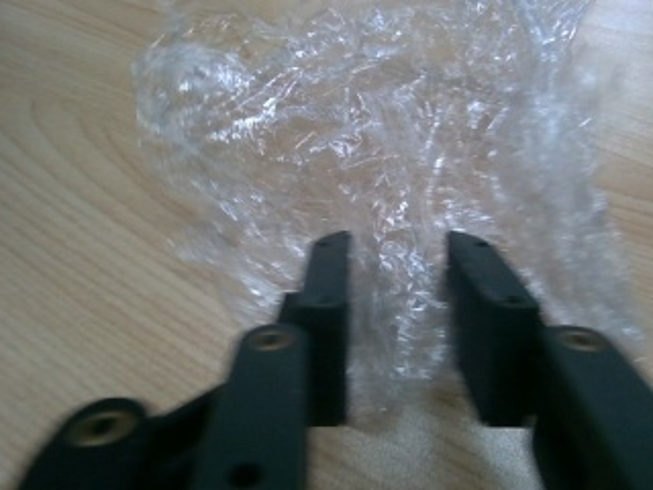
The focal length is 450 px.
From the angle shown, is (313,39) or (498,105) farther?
(313,39)

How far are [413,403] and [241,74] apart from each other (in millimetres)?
112

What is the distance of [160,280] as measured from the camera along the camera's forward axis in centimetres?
12.2

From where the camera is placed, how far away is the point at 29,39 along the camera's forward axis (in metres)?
0.177

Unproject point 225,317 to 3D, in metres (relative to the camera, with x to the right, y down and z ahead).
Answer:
(-0.025, 0.018, 0.113)

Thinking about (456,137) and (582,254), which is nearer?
(582,254)

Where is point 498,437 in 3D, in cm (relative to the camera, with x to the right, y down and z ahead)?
(3.8, 4.3, 9.5)

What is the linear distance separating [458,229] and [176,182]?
0.079 meters

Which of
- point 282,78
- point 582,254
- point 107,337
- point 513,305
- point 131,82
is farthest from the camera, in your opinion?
point 131,82

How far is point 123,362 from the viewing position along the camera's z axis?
112mm

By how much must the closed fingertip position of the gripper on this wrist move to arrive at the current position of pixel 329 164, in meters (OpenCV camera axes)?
(-0.017, -0.027, 0.003)

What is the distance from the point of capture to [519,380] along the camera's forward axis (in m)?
0.070

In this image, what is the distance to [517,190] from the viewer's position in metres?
0.105

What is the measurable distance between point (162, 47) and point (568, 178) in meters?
0.146

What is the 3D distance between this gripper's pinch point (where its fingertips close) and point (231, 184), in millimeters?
47

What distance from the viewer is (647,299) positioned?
0.106 meters

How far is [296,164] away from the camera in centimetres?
11.6

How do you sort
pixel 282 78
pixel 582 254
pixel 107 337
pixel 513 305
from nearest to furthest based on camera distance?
pixel 513 305 < pixel 582 254 < pixel 107 337 < pixel 282 78

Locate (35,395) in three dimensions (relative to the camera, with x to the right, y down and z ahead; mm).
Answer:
(-68, 35, 110)

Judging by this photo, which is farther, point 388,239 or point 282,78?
point 282,78

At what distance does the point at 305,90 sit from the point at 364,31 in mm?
36

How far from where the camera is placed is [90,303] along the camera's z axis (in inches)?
4.73

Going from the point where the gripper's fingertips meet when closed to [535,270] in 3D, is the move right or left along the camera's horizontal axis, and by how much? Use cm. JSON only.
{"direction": "right", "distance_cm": 2.8}

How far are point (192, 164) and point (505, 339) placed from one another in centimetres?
9.3

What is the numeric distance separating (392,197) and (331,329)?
45 millimetres

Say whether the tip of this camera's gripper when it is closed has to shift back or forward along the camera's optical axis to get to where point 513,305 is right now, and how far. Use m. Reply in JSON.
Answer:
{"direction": "back", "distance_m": 0.043}

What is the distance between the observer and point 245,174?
0.118 metres
